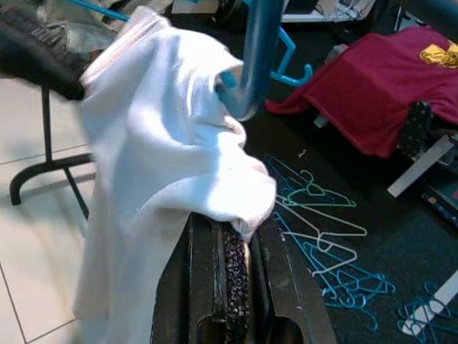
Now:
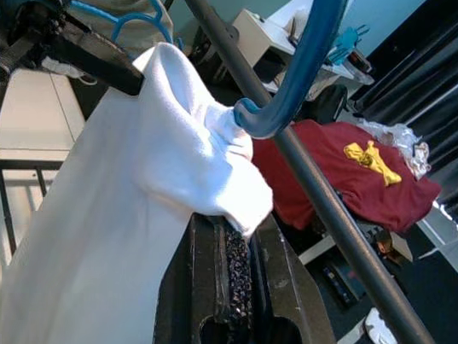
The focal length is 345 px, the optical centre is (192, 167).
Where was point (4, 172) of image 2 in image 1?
[71, 169]
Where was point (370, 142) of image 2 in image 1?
[448, 40]
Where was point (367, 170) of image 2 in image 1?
[455, 71]
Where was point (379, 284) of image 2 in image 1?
out of view
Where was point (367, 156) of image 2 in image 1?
[452, 55]
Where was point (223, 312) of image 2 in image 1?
on the gripper
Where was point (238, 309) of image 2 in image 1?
on the gripper
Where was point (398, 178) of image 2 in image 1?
out of view
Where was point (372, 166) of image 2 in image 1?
out of view
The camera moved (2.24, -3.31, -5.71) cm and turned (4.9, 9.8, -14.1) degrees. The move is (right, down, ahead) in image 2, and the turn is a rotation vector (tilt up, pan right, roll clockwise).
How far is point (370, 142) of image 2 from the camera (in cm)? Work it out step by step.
In image 1: (448, 40)
Lens distortion: small
With the camera's turn undone = (448, 40) rotated by (-4.9, -9.8, 14.1) degrees = (379, 134)
Disparity in x = 379 - 370 = 9 px, too small to triangulate
Depth ~ 153.3 cm
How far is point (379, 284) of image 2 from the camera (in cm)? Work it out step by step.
In image 1: out of view, so can't triangulate
Depth ~ 22.5 cm
